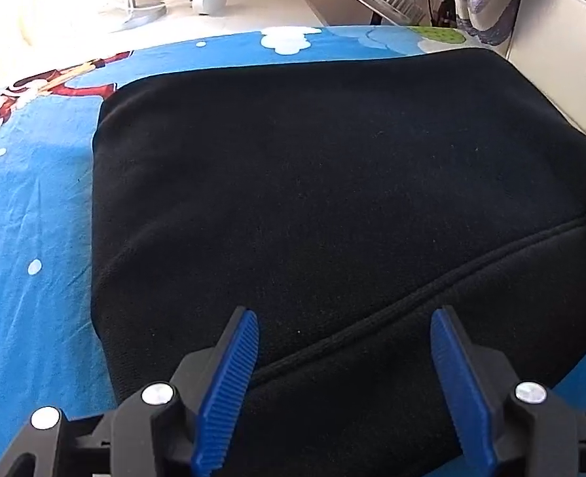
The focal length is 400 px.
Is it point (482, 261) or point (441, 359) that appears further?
point (482, 261)

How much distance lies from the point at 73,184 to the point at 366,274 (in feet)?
0.820

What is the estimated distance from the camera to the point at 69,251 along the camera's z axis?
0.243m

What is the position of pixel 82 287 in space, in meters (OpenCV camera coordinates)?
(-0.132, 0.031, 0.224)

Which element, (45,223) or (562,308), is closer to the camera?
(562,308)

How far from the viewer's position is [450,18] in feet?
1.963

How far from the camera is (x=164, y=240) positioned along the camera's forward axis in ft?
0.584

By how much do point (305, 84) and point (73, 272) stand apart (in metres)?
0.190

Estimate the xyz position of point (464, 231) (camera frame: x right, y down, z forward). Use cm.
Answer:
(7.4, -0.3, 16.4)

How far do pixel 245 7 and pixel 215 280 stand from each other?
0.653m

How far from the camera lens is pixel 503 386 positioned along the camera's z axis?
0.236 feet

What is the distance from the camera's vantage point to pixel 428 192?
180 mm

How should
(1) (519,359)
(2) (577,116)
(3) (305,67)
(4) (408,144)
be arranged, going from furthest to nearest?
(2) (577,116), (3) (305,67), (4) (408,144), (1) (519,359)

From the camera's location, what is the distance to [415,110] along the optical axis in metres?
0.223

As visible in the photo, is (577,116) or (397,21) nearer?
(577,116)

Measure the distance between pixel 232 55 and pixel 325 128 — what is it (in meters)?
0.274

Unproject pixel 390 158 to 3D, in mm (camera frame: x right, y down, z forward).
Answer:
(49, -40, 196)

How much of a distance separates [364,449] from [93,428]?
3.31 inches

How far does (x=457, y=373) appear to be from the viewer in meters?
0.083

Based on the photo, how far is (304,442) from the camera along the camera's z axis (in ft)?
0.397

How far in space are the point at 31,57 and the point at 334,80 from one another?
0.709m

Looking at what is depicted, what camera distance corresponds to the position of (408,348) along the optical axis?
0.136 m

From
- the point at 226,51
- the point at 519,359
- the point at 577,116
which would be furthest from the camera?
the point at 226,51
